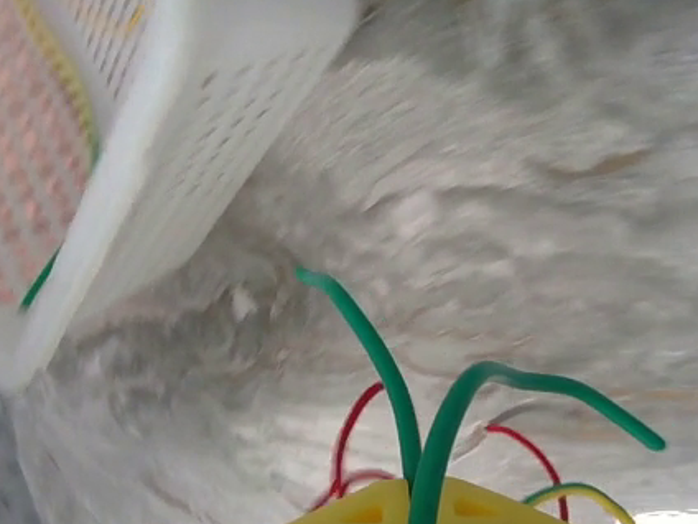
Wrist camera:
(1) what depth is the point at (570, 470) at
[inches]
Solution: Somewhere near 8.6 in.
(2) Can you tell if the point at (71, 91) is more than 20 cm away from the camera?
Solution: Yes.
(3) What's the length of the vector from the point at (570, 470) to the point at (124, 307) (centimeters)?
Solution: Somewhere around 32.8 cm.
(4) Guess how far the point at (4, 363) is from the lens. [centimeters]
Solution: Estimated at 30.8 cm.
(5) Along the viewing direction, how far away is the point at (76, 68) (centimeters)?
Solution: Approximately 39.6 cm.
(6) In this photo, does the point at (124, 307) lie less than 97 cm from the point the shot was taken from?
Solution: Yes.
